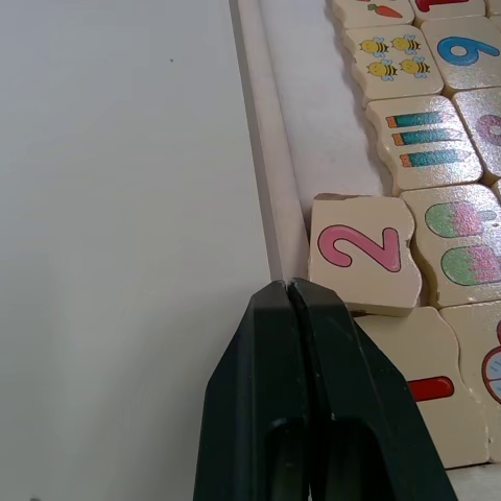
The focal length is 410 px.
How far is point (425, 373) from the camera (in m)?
0.098
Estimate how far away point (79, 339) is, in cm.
10.5
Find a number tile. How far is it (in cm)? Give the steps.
Position in the image: (361, 260)
Endpoints: (310, 252), (412, 257)
Apparent size = √((412 − 310)² + (257 − 252)²) = 102 px
Real size ≈ 2.7 cm
Distance = focal length × real size ÷ apparent size = 410 × 2.7 ÷ 102 = 10.9 cm
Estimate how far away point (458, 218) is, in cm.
11.6
